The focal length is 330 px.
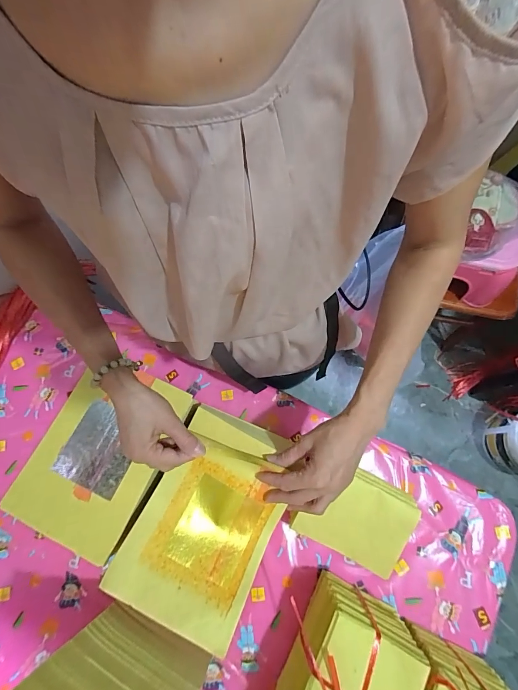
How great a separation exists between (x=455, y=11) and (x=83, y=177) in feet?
0.669

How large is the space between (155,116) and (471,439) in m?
1.450

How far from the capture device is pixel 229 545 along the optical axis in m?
0.419

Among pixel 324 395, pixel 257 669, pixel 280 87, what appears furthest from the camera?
pixel 324 395

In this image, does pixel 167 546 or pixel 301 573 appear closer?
pixel 167 546

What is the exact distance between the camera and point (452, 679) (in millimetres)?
368

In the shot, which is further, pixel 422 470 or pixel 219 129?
pixel 422 470

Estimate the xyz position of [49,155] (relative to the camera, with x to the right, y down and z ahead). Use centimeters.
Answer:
(-12.2, -11.1, 20.2)

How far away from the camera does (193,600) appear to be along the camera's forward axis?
0.381m

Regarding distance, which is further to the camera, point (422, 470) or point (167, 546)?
point (422, 470)

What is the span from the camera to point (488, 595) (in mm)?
483

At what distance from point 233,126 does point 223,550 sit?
442mm

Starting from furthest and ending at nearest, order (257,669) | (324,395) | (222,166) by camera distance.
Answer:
1. (324,395)
2. (257,669)
3. (222,166)

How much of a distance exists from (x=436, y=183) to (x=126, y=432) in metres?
0.379

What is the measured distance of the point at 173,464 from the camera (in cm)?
39.5

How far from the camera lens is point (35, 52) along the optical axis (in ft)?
0.534

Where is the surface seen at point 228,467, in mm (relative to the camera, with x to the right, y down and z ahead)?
(-39, 158, 430)

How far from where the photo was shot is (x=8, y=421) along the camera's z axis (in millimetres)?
597

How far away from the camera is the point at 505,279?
0.873 metres

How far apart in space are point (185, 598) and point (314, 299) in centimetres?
37.1

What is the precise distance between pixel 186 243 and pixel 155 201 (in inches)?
1.36

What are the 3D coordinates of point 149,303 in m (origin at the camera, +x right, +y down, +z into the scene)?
(-0.106, -0.040, 0.330)

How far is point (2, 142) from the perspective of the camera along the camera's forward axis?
0.208 m
